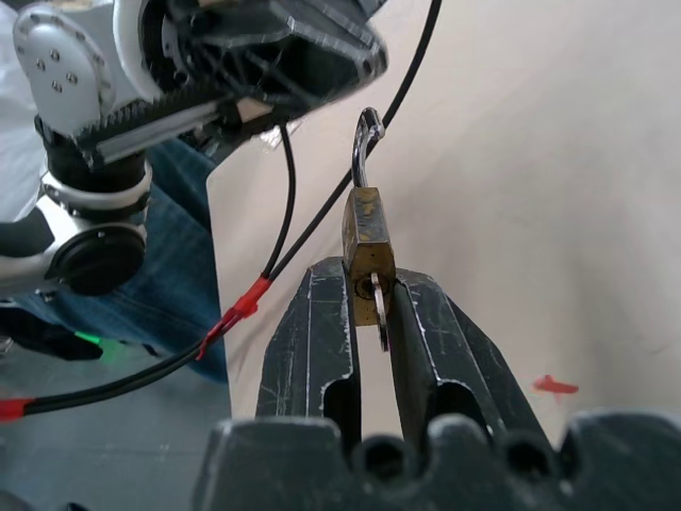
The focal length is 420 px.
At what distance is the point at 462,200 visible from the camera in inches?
10.88

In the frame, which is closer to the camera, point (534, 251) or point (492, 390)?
point (492, 390)

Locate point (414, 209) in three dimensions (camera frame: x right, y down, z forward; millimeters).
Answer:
(58, -33, 302)

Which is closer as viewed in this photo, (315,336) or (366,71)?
(315,336)

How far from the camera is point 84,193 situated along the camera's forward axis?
0.825 ft

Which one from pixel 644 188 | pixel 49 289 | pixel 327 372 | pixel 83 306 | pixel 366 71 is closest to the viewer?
pixel 327 372

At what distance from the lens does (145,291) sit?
1.698 ft

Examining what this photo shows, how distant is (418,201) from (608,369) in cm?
16.8

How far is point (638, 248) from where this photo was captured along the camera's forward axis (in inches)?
7.33

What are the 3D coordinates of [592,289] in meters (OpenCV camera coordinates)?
(0.118, 0.016, 0.190)

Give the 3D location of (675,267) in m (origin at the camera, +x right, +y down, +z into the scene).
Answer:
(0.142, 0.005, 0.173)

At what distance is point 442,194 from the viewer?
0.292 meters

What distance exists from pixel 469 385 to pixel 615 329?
152 mm

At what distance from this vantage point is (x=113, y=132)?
0.492 ft

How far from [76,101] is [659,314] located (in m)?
0.275

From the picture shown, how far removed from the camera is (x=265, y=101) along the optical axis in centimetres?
11.9

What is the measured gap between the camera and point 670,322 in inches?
6.45

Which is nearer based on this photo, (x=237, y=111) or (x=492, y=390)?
(x=492, y=390)

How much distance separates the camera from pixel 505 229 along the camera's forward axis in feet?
0.787

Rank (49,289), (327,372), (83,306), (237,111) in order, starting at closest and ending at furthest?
(327,372) < (237,111) < (49,289) < (83,306)

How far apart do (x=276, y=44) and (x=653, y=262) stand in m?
0.179
